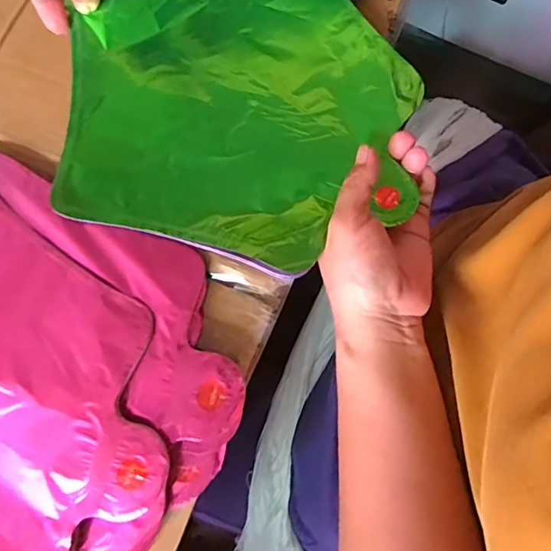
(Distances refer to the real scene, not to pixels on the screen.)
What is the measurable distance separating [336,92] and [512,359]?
0.19 meters

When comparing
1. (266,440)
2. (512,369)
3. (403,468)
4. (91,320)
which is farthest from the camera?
(266,440)

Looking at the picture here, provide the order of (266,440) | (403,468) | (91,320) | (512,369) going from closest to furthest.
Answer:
(512,369)
(403,468)
(91,320)
(266,440)

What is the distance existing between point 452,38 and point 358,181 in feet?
1.48

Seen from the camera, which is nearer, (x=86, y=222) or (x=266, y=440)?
(x=86, y=222)

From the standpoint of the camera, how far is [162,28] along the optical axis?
1.079 ft

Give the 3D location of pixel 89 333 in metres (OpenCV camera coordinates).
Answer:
(-0.102, 0.029, 0.303)

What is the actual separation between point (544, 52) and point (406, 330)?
49.7 cm

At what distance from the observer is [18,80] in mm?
337

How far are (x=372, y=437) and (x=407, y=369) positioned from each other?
0.131 feet

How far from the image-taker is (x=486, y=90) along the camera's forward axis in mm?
799

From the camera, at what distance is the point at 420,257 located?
1.054 feet

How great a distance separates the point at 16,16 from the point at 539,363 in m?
0.39

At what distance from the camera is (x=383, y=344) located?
289 mm

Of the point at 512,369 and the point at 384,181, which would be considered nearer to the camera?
the point at 512,369

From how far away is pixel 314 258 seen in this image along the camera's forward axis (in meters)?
0.31

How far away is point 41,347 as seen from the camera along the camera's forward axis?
0.30m

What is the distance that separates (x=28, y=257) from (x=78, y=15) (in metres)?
0.16

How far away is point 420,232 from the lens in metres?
0.33

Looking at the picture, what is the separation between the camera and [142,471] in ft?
0.95

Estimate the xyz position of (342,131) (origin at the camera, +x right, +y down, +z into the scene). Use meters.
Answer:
(0.045, -0.097, 0.318)

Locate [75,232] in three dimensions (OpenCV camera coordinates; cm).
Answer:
(-11.9, -3.0, 31.5)
